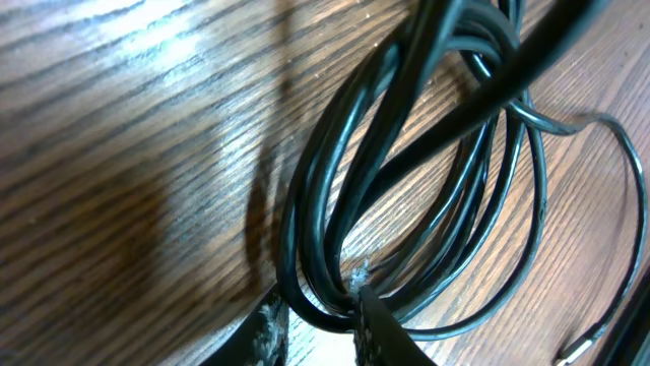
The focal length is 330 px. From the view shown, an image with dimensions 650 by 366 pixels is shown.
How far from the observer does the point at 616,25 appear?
19.1 centimetres

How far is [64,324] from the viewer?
0.07 meters

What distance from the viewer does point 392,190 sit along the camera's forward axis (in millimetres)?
120

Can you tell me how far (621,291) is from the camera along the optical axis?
0.26 meters

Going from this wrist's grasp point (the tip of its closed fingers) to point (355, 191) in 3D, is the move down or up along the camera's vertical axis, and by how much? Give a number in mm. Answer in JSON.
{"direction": "up", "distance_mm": 32}

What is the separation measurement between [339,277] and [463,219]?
0.218ft

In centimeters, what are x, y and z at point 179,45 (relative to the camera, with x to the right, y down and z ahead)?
(-3.5, -3.3, 7.8)

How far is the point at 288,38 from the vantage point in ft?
0.30

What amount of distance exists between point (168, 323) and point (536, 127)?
0.15m

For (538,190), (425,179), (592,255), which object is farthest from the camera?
(592,255)

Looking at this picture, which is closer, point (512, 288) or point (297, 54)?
point (297, 54)

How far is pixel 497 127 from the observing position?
5.79 inches

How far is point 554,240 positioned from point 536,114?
0.321ft

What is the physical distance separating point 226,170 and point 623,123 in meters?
0.26

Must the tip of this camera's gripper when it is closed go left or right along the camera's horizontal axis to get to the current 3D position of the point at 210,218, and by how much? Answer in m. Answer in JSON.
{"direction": "left", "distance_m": 0.030}

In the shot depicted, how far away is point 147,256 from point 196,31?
0.185 ft

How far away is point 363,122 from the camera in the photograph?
0.11m

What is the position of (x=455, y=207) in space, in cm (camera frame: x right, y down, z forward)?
(5.4, 1.0, 13.8)

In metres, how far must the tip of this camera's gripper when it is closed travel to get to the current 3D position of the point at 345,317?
0.01

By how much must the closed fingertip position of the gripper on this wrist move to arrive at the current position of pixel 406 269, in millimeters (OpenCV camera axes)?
(33, 0, 36)

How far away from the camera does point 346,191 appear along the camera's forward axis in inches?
3.59

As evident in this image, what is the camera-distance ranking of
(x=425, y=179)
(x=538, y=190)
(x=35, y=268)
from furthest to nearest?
(x=538, y=190) > (x=425, y=179) > (x=35, y=268)

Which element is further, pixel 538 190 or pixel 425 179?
pixel 538 190

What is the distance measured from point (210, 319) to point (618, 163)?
10.66 inches

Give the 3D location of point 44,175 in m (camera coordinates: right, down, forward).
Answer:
(-0.059, -0.002, 0.069)

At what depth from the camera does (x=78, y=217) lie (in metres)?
0.07

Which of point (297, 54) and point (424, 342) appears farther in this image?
point (424, 342)
